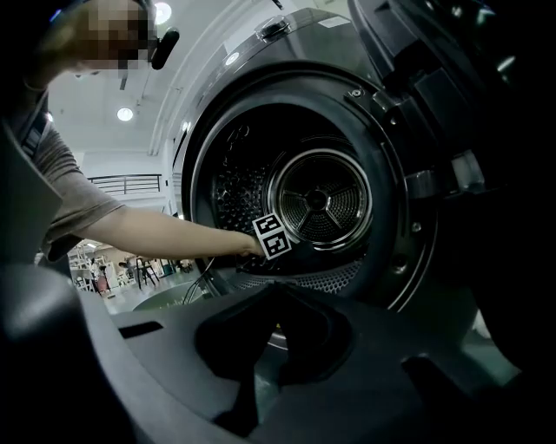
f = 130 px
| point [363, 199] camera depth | 51cm |
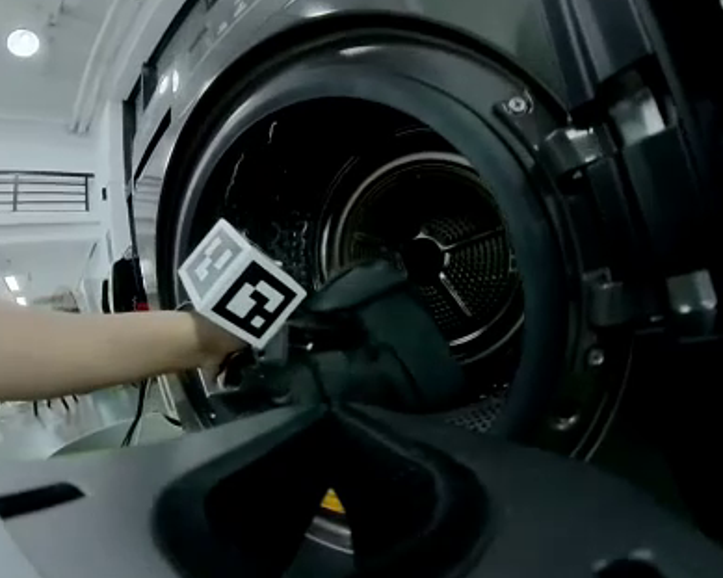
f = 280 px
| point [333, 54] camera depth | 17cm |
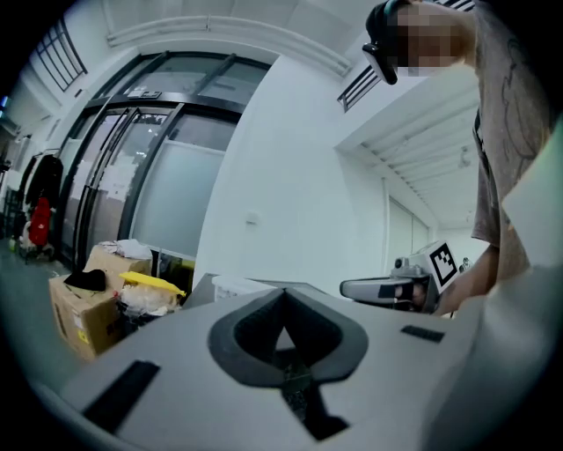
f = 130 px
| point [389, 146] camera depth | 149cm |
